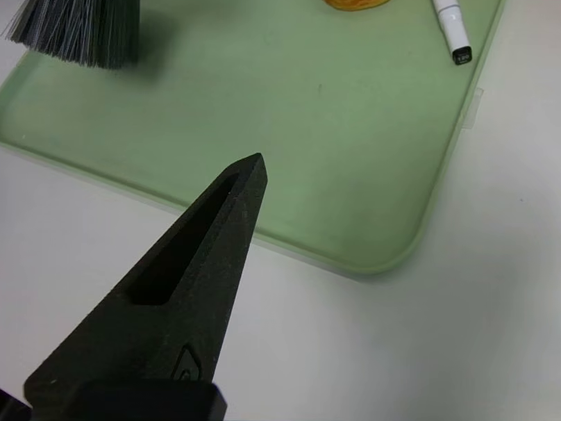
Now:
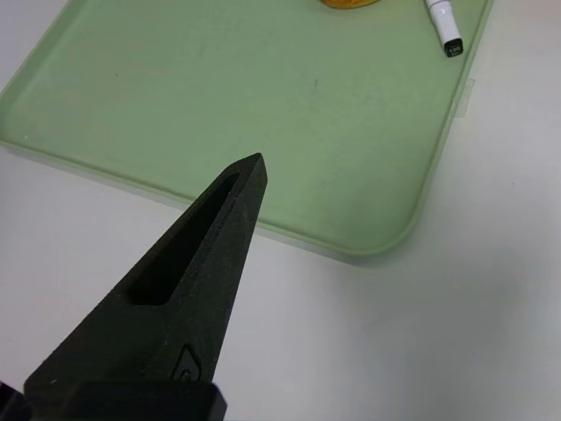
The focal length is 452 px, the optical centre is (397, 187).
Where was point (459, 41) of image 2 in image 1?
[468, 49]
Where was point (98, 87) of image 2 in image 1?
[97, 86]
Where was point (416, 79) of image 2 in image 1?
[423, 87]
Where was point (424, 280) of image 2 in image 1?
[428, 298]
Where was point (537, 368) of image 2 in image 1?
[542, 393]
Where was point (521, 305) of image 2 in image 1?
[527, 327]
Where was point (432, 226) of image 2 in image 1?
[437, 242]
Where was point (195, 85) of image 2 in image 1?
[196, 87]
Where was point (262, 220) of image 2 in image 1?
[262, 230]
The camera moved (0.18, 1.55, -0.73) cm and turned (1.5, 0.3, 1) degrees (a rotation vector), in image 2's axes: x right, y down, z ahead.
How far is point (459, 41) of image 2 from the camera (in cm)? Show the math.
In image 1: (468, 49)
Lens distortion: small
Corrected for the turn = (468, 49) rotated by (-1.5, -0.3, -1) degrees = (463, 61)
Disparity in y = 61 - 41 = 20 px
Pixels from centre = 61 - 187 = -126 px
Depth = (focal length * move down - pixels from centre * move ahead) / disparity = (452 * 1.55 - (-126) * (-0.73)) / 20 = (700.6 - 91.98) / 20 = 608.62 / 20 = 30.4 cm
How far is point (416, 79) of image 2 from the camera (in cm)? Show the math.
In image 1: (423, 87)
Lens distortion: small
Corrected for the turn = (423, 87) rotated by (-1.5, -0.3, -1) degrees = (419, 99)
Disparity in y = 99 - 79 = 20 px
Pixels from centre = 99 - 187 = -88 px
Depth = (focal length * move down - pixels from centre * move ahead) / disparity = (452 * 1.55 - (-88) * (-0.73)) / 20 = (700.6 - 64.24) / 20 = 636.36 / 20 = 31.8 cm
